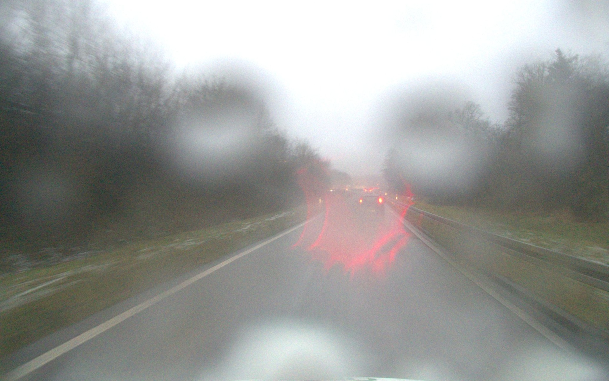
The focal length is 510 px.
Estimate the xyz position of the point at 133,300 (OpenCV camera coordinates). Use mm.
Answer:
(-2559, 1562, 7445)

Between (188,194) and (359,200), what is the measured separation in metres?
10.1

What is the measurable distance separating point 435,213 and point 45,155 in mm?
20252

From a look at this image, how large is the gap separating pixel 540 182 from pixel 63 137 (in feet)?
83.7

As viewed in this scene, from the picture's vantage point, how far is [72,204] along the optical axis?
18.5 m

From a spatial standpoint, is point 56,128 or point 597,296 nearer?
point 597,296

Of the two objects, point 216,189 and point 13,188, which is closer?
point 13,188

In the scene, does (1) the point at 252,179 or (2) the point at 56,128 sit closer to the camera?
(2) the point at 56,128

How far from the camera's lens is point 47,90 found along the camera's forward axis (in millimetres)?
16002

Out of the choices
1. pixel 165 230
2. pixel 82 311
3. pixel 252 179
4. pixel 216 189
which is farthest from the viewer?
pixel 252 179

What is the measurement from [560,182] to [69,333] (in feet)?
97.7

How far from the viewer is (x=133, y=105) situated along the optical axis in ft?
71.8

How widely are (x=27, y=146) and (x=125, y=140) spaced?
7.98 meters

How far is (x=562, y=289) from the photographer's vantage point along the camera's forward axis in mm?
8155

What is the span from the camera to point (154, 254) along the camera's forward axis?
1330 centimetres

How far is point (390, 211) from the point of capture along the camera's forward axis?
2946cm

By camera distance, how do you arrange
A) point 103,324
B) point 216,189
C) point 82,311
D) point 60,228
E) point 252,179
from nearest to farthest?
1. point 103,324
2. point 82,311
3. point 60,228
4. point 216,189
5. point 252,179

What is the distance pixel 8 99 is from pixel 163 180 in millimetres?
12308

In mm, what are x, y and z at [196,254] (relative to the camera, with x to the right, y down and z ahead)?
(-2944, 1663, 13400)

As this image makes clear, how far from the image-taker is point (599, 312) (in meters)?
6.62

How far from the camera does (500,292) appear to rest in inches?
339

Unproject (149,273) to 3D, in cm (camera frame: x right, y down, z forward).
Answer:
(-309, 159, 991)

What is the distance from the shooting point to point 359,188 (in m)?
29.8
